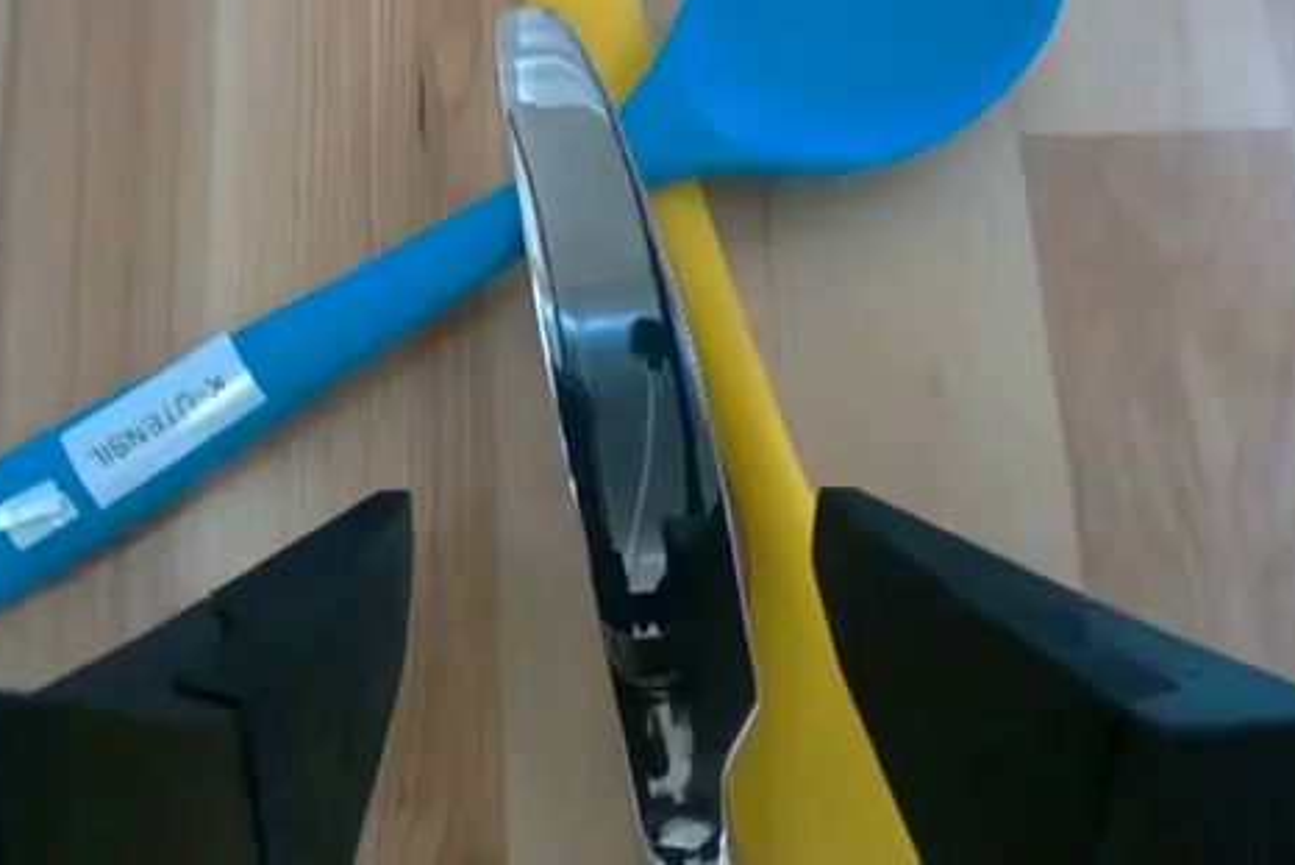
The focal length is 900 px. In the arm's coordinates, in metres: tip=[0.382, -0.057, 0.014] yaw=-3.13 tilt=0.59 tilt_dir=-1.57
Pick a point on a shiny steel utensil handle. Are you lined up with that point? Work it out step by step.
Shiny steel utensil handle: at (607, 424)
Going straight down, the gripper lands at: (621, 533)
Error right in the image ~ -0.002 m
Error up in the image ~ 0.014 m
Image right, in the arm's axes = (cos(yaw), sin(yaw)) = (cos(-3.13), sin(-3.13)) = (-1.000, -0.012)
Image up, in the arm's axes = (-sin(yaw), cos(yaw)) = (0.012, -1.000)
Move = error right * image right + error up * image up = -0.002 * (-1.000, -0.012) + 0.014 * (0.012, -1.000) = (0.002, -0.014) m
New position = tip + move = (0.382, -0.057) + (0.002, -0.014) = (0.384, -0.071) m
Distance to move = sqrt(0.002**2 + (-0.014)**2) = 0.014 m
Lined up (within 0.02 m)? 0.014 < 0.02, so yes
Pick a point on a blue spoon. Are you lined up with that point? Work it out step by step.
Blue spoon: at (484, 257)
Going straight down, the gripper lands at: (621, 533)
Error right in the image ~ -0.019 m
Error up in the image ~ 0.038 m
Image right, in the arm's axes = (cos(yaw), sin(yaw)) = (cos(-3.13), sin(-3.13)) = (-1.000, -0.012)
Image up, in the arm's axes = (-sin(yaw), cos(yaw)) = (0.012, -1.000)
Move = error right * image right + error up * image up = -0.019 * (-1.000, -0.012) + 0.038 * (0.012, -1.000) = (0.019, -0.038) m
New position = tip + move = (0.382, -0.057) + (0.019, -0.038) = (0.401, -0.095) m
Distance to move = sqrt(0.019**2 + (-0.038)**2) = 0.042 m
Lined up (within 0.02 m)? 0.042 >= 0.02, so no
